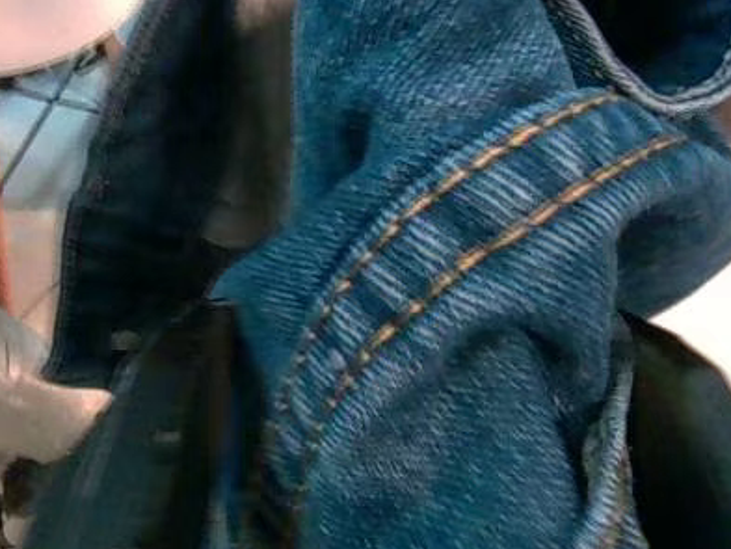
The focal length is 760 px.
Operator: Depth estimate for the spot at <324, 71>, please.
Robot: Estimated at 3.8 in.
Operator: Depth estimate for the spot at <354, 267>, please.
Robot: Estimated at 3.2 in.
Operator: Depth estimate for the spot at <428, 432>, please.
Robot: Estimated at 3.2 in.
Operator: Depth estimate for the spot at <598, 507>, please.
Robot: Estimated at 3.1 in.
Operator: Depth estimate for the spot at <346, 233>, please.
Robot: Estimated at 3.4 in.
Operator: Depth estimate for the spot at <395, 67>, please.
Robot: Estimated at 3.5 in.
